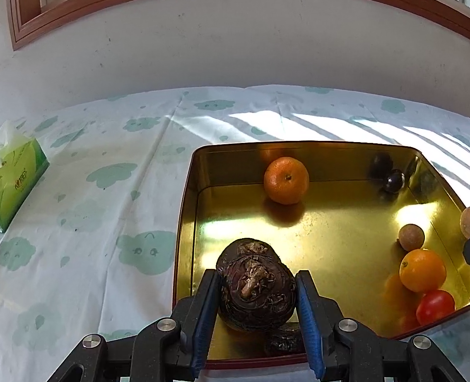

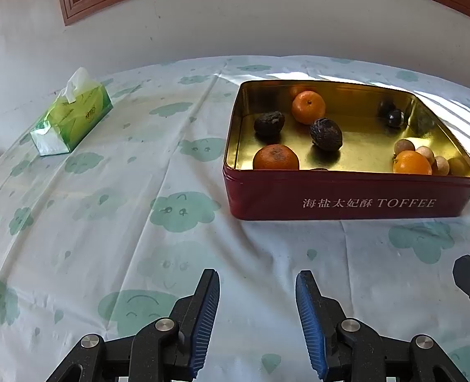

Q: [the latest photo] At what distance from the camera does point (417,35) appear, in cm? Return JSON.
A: {"estimate_cm": 47.9}
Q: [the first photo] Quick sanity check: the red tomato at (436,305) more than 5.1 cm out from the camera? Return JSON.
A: {"estimate": true}
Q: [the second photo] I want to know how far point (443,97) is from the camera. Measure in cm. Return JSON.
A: {"estimate_cm": 37.6}
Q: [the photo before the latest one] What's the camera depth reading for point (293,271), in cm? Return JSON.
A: {"estimate_cm": 18.3}
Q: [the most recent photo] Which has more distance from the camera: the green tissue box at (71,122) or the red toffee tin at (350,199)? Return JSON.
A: {"estimate": "green tissue box"}
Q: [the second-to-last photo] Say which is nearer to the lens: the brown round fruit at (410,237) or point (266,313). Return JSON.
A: {"estimate": "point (266,313)"}
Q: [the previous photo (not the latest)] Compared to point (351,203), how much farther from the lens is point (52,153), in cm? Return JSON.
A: {"estimate_cm": 11.4}
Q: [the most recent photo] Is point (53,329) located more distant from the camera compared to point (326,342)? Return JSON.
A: {"estimate": true}
